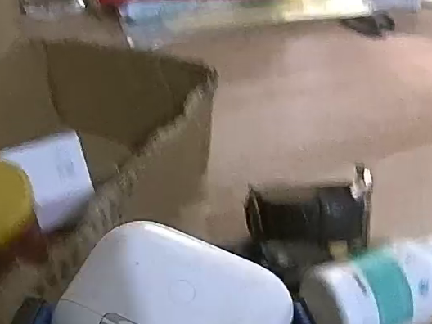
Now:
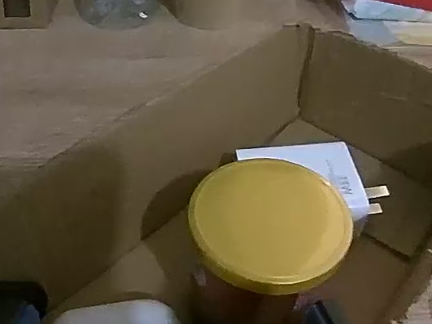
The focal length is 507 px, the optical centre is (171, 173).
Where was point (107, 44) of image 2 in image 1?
out of view
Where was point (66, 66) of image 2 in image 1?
out of view
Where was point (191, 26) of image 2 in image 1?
out of view
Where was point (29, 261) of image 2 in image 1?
out of view
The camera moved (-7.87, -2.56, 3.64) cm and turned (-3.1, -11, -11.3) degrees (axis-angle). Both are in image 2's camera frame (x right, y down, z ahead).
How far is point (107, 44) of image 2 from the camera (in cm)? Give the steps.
In image 1: out of view, so can't triangulate
Depth: about 36.2 cm
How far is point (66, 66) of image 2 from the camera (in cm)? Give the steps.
In image 1: out of view, so can't triangulate
Depth: about 34.2 cm
